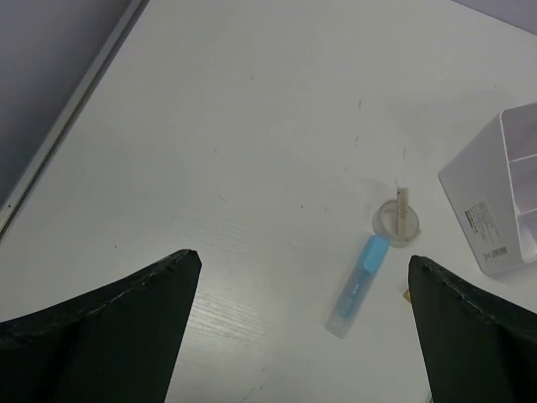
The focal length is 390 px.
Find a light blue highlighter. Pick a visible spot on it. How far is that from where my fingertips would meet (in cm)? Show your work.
Where the fingertips would meet: pixel (301, 262), depth ≈ 14.9 cm
Light blue highlighter: pixel (358, 286), depth ≈ 41.0 cm
Ahead = object depth − fingertip depth = 41.0 − 14.9 = 26.1 cm
Right of the fingertips ≈ 4.9 cm
Down from the fingertips ≈ 5.5 cm
Total distance = √(ahead² + right² + down²) = √(26.1² + 4.9² + 5.5²) = 27.1 cm
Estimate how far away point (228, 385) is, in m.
0.362
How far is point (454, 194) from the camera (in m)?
0.472
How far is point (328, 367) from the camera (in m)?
0.387
